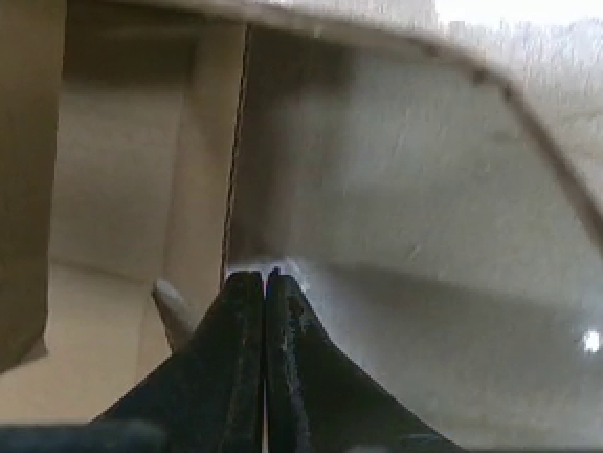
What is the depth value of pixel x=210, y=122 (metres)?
0.17
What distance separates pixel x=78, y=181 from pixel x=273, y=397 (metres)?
0.11
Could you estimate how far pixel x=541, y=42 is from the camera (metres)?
0.15
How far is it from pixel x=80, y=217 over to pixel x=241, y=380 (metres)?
0.10
